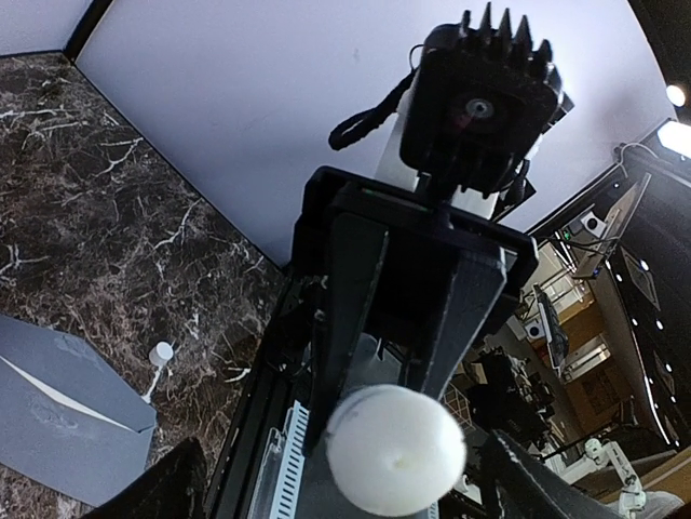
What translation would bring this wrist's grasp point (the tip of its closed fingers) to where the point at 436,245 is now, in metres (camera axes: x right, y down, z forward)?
(0.034, -0.059, 0.041)

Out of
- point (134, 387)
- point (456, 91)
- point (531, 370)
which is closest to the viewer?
point (456, 91)

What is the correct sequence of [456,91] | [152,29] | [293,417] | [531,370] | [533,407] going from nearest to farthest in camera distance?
[456,91] → [293,417] → [152,29] → [533,407] → [531,370]

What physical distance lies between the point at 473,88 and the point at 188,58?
2.400 ft

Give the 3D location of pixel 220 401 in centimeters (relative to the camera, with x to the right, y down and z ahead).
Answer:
(-15.1, 18.3, 44.4)

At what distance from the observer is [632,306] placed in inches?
161.98

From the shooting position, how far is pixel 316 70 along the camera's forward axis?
0.62 metres

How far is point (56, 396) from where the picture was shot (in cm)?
27.4

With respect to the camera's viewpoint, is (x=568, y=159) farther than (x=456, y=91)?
Yes

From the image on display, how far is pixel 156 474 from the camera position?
69mm

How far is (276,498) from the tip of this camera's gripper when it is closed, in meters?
0.40

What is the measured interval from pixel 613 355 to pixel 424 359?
6.08 m

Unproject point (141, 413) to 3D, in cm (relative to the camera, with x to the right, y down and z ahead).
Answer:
(-21.1, 16.5, 34.1)

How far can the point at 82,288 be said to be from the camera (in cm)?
37.4

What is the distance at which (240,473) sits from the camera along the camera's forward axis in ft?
1.29

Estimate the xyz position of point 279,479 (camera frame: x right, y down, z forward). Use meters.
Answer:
(-0.075, 0.286, 0.425)

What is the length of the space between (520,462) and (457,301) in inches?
2.34

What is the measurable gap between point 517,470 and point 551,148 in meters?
0.74

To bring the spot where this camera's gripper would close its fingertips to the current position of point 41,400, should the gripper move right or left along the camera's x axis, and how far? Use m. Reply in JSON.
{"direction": "left", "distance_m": 0.283}

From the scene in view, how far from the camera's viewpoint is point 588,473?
0.65 meters

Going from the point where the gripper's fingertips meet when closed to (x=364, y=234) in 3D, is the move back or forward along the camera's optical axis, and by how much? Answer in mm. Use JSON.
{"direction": "forward", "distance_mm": 37}

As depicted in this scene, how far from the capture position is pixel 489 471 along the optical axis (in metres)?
0.08

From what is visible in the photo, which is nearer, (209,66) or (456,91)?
(456,91)

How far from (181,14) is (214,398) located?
697mm

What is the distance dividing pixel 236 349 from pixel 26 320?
303mm

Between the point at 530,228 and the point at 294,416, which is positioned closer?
the point at 294,416

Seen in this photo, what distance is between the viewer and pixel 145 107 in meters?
0.68
